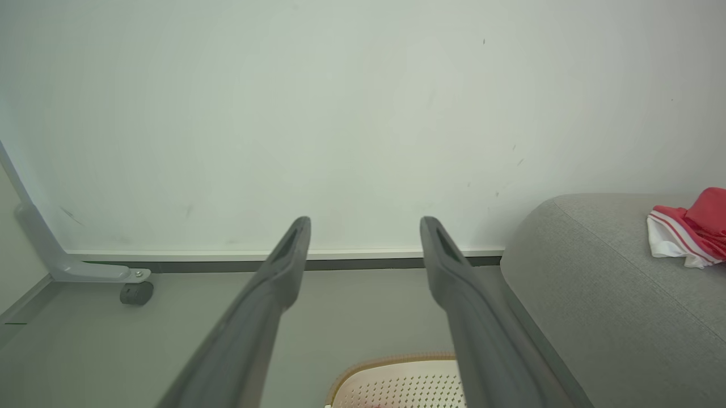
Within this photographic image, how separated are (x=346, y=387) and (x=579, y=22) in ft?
2.664

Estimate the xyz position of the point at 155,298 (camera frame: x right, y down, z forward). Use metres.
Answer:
(-0.501, 0.199, 0.632)

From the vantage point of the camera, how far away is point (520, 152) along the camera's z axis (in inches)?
26.19

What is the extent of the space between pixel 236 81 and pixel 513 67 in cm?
55.6

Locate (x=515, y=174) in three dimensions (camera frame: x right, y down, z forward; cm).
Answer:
(38.7, -10.8, 69.6)

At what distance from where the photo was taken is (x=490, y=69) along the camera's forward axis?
55.4 centimetres

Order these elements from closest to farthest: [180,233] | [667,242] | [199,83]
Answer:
1. [667,242]
2. [199,83]
3. [180,233]

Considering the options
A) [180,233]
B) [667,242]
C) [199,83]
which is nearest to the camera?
[667,242]

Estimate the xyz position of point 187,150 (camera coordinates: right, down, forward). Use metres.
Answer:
(-0.367, -0.136, 0.555)

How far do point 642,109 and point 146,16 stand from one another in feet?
3.555

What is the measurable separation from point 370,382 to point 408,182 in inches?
17.01

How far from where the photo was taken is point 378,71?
0.529 meters

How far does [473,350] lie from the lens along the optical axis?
6.7 cm

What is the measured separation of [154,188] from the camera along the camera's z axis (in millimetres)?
585

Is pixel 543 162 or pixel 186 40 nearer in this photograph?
pixel 186 40

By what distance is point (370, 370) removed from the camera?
430mm

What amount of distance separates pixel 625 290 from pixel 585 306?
0.068m

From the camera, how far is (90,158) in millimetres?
532

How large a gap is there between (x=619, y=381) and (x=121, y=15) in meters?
0.995

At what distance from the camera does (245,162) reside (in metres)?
0.586

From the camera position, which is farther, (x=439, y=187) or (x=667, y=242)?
(x=439, y=187)

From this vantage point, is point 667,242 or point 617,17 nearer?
point 667,242

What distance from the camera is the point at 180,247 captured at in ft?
2.211
